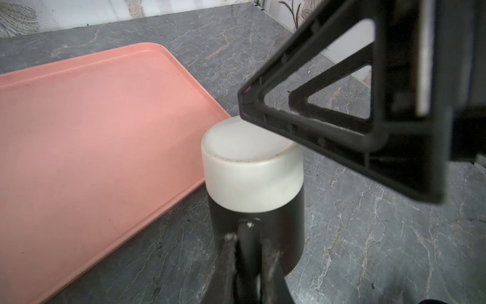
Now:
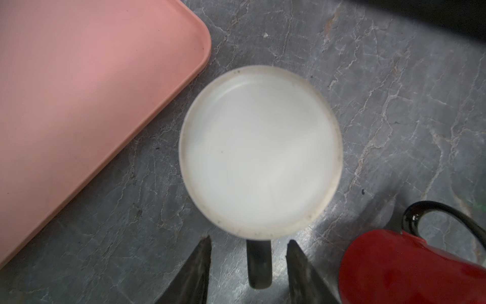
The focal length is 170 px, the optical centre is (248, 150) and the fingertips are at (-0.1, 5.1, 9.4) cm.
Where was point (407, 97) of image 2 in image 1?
[389, 200]
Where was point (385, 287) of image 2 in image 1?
out of view
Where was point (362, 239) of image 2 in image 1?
out of view
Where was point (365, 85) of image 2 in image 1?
[357, 187]
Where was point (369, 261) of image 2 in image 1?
out of view
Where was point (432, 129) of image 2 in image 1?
[415, 230]
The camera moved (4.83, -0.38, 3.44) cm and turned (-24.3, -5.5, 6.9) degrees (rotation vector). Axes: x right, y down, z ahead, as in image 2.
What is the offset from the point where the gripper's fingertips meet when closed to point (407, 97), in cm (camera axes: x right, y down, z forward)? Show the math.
Match in image 1: (389, 200)
Lens distortion: small, but non-square pixels can throw off triangulation
Depth by eye: about 18.8 cm
Right of the camera: about 17.6 cm
Down from the camera: about -5.5 cm
From the fingertips = (right, down, depth) - fingertips = (17.6, -5.5, 18.8) - (-0.1, 5.1, 9.4) = (17.7, -10.6, 9.4) cm
Would closing now pinch that exact spot? no
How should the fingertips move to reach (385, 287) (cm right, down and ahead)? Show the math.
Match in image 1: out of view, so can't triangulate
Depth by eye: about 11.8 cm
Right of the camera: about 9.5 cm
Down from the camera: about 8.9 cm
From the fingertips = (right, down, depth) - fingertips = (9.5, 8.9, 11.8) - (-0.1, 5.1, 9.4) = (9.6, 3.8, 2.4) cm
Would closing now pinch that exact spot? no
